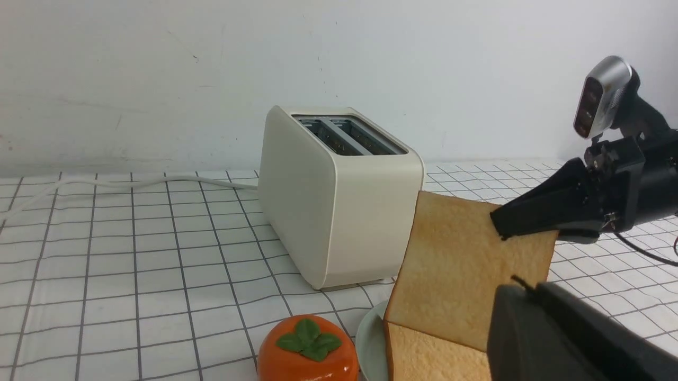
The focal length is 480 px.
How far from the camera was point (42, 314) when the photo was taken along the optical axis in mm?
440

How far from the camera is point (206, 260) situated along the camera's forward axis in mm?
559

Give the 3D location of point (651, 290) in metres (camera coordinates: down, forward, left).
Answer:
(0.129, 0.661, -0.425)

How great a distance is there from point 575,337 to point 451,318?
0.314 m

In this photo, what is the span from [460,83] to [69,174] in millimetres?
694

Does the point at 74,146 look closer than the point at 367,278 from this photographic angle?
No

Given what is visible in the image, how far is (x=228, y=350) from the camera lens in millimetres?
437

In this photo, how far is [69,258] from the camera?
1.709 ft

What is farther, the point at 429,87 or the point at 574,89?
the point at 574,89

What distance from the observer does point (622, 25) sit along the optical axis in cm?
101.6

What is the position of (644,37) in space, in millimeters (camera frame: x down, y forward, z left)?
(-352, 1058, -667)

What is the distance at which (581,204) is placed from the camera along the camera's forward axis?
351mm

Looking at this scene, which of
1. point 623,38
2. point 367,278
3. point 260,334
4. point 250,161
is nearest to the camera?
point 260,334

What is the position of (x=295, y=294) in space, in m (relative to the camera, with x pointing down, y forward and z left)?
(0.108, 0.526, 0.052)

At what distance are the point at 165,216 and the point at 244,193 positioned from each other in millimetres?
135

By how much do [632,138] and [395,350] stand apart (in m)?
0.258

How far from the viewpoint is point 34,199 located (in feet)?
2.014

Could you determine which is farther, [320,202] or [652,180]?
[320,202]

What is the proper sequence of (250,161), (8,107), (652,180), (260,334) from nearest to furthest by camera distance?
(652,180), (260,334), (8,107), (250,161)

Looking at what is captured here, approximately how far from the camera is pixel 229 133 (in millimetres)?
794

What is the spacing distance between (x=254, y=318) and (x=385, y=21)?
0.556 meters

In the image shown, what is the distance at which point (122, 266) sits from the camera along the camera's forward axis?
52.3 cm

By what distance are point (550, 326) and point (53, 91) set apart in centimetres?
74.6
